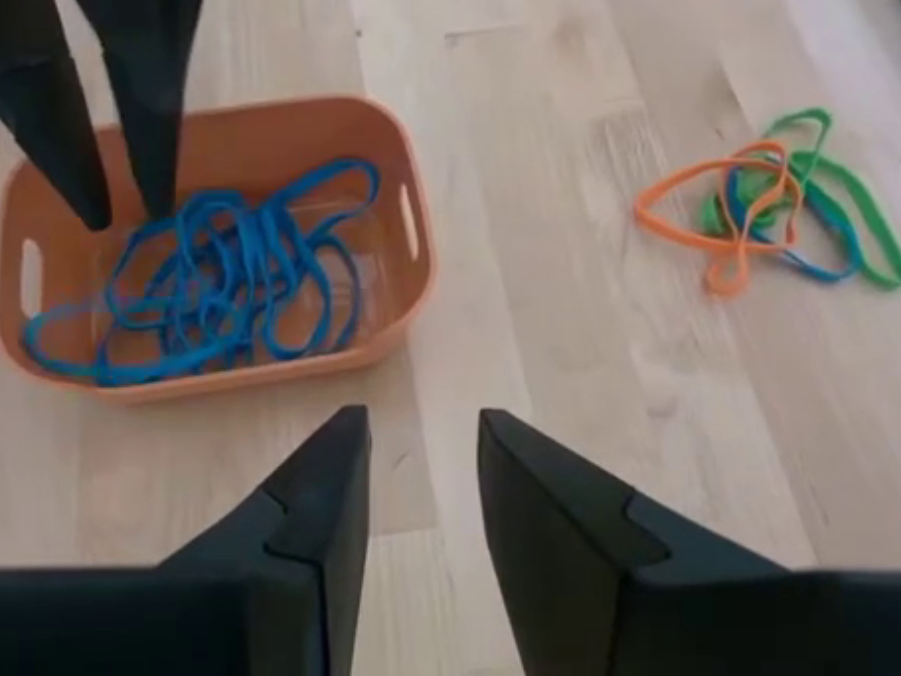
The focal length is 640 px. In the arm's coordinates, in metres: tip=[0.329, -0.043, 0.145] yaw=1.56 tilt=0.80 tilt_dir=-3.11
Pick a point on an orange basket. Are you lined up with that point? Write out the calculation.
Orange basket: pixel (406, 182)
Spot straight below the gripper: (414, 538)
Gap right in the image ≈ 0.000 m
Gap up in the image ≈ 0.128 m
Image right, in the arm's axes = (cos(yaw), sin(yaw)) = (cos(1.56), sin(1.56)) = (0.011, 1.000)
Image up, in the arm's axes = (-sin(yaw), cos(yaw)) = (-1.000, 0.011)
Move = gap right * image right + gap up * image up = 0.000 * (0.011, 1.000) + 0.128 * (-1.000, 0.011) = (-0.128, 0.001) m
Goal = tip + move = (0.329, -0.043) + (-0.128, 0.001) = (0.201, -0.042) m
Distance to move = sqrt((-0.128)^2 + 0.001^2) = 0.128 m
Lined up (within 0.02 m)? 0.128 >= 0.02, so no
